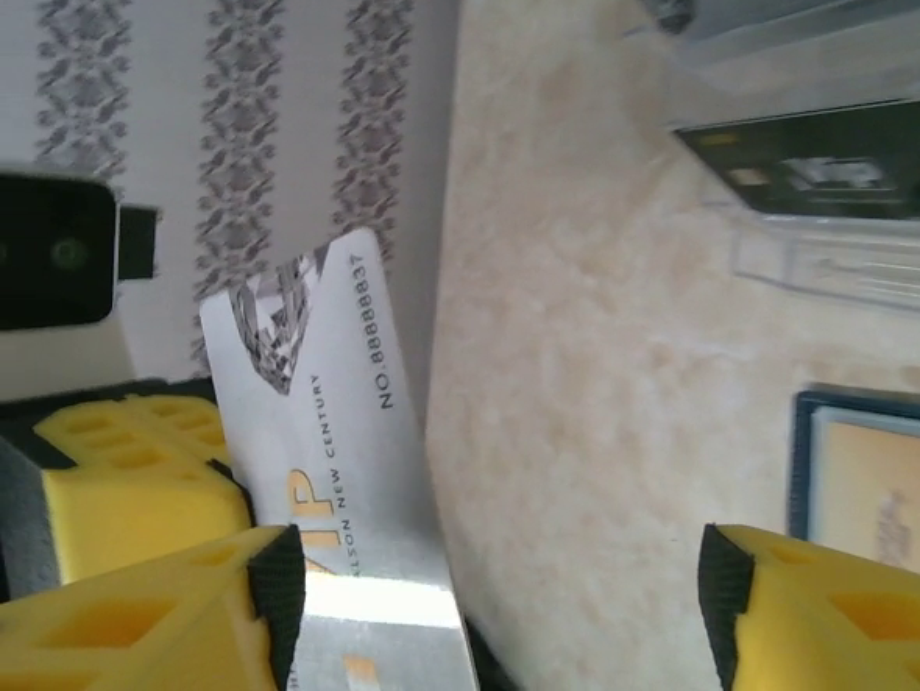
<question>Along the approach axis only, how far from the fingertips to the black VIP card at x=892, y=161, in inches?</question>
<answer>4 in along the approach axis.</answer>
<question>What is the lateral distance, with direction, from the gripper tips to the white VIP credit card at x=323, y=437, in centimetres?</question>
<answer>Approximately 3 cm left.</answer>
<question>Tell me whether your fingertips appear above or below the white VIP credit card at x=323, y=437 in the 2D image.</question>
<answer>The fingertips appear below the white VIP credit card at x=323, y=437 in the 2D image.</answer>
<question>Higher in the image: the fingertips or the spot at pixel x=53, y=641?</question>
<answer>The fingertips are higher in the image.</answer>
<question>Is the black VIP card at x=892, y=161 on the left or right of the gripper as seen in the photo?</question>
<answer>I'm going with right.</answer>
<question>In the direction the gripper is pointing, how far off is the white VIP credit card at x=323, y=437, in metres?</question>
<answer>Estimated 0.02 m.</answer>
